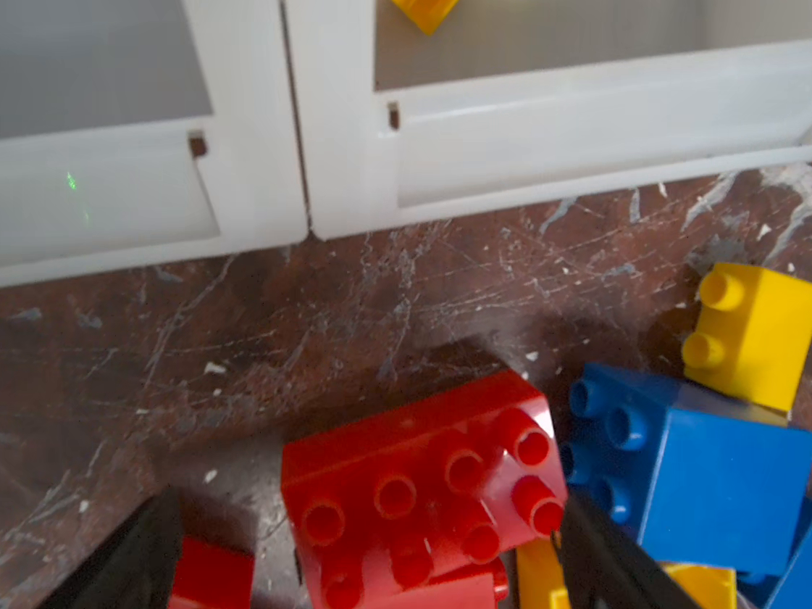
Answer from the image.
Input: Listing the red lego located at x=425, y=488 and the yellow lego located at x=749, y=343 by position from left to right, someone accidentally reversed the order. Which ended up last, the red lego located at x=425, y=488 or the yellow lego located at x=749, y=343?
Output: The red lego
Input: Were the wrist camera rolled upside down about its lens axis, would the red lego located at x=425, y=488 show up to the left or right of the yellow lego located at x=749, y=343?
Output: Right
